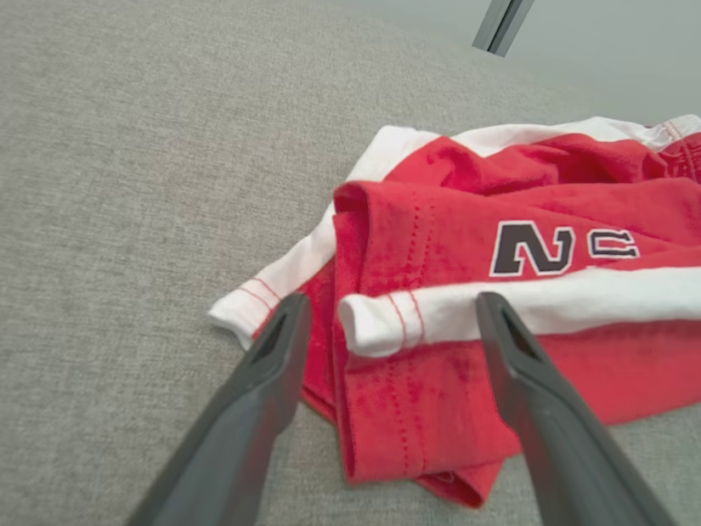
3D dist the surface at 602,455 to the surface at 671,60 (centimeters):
88.1
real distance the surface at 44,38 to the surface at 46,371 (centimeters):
16.2
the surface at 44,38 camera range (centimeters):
19.7
